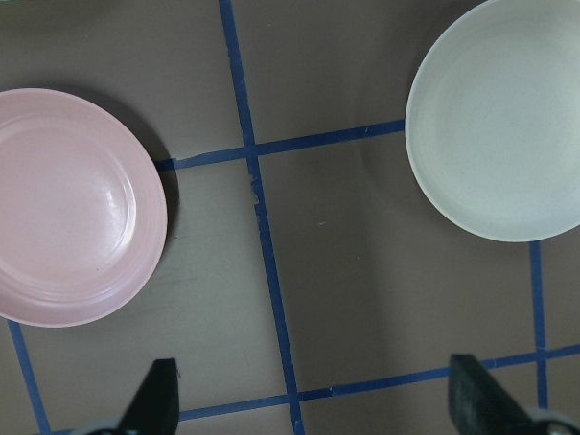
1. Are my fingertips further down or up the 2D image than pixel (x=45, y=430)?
Up
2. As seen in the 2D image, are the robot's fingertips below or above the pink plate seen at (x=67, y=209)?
Below
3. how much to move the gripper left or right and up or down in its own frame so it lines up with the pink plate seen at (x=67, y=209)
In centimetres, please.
20 to the left / 3 up
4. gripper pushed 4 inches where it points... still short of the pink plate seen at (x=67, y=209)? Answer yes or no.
Yes
